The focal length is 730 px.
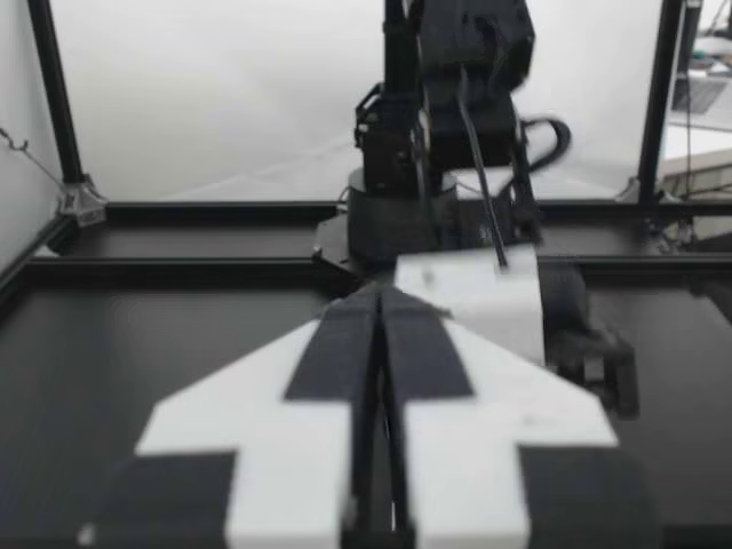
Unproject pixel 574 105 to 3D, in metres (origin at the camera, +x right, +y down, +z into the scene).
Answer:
(0.233, -0.208, 0.916)

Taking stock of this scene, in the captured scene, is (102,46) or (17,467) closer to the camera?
(17,467)

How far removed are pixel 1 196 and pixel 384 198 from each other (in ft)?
1.36

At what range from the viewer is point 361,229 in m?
0.76

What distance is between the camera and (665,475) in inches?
19.89

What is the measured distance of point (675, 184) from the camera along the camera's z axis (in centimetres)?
102.0

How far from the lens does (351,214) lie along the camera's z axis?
0.77m

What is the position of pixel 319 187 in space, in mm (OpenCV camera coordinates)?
(-98, -119, 1036)

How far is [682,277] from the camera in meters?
0.76

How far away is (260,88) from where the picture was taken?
3.149ft

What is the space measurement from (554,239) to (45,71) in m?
0.63

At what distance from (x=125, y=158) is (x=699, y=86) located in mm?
1046

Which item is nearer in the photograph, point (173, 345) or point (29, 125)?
point (173, 345)

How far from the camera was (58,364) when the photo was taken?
2.086 ft

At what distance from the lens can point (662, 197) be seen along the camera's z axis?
913 mm

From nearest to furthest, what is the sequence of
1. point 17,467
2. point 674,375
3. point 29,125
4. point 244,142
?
point 17,467 < point 674,375 < point 29,125 < point 244,142

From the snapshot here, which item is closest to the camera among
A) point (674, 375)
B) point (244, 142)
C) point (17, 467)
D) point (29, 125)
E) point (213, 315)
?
point (17, 467)

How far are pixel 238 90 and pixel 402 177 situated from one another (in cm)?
34.4

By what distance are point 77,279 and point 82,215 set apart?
15.9cm

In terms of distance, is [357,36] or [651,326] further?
[357,36]

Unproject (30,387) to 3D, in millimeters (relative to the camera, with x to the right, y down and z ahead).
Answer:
(-298, 97, 606)

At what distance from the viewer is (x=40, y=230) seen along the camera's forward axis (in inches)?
33.85

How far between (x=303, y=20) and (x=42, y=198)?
0.39m
